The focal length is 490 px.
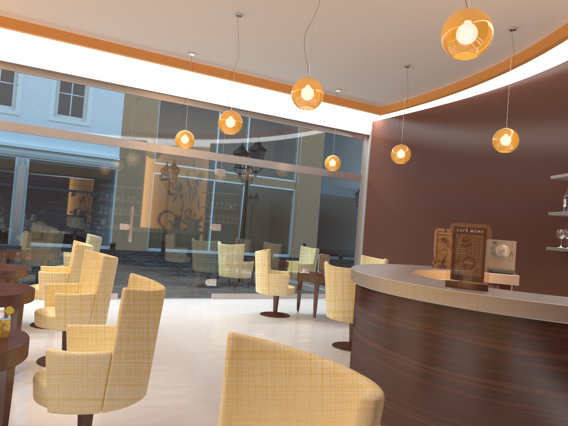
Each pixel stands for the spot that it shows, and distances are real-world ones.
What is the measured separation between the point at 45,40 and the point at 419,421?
7168 millimetres

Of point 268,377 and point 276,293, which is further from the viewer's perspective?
point 276,293

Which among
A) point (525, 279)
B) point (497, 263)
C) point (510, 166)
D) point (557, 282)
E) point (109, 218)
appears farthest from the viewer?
point (109, 218)

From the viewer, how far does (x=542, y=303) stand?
2692 mm

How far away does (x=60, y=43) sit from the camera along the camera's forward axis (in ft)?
24.2

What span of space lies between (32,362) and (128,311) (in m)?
2.51

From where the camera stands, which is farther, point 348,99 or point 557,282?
point 348,99

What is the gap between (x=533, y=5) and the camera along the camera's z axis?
17.5ft

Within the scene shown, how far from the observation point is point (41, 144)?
24.7 feet

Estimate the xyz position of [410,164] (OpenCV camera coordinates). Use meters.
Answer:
(2.42, -0.93, 9.41)

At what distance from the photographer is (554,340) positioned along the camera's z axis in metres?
2.70

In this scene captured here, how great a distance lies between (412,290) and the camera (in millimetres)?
3171

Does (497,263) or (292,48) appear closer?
(497,263)

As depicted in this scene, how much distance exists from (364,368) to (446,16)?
423cm

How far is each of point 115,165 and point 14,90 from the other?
70.6 inches

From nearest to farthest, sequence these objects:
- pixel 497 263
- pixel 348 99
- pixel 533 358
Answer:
pixel 533 358 → pixel 497 263 → pixel 348 99

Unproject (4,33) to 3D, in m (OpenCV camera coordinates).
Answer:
(-4.04, -2.60, 7.12)

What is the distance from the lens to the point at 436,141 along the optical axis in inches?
348

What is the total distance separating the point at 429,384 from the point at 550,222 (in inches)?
167

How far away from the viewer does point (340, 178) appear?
10.3 metres

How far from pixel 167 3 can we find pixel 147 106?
260cm

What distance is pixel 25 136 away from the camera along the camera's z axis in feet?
24.3

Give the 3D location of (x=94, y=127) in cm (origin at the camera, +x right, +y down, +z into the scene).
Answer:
(-304, -137, 789)
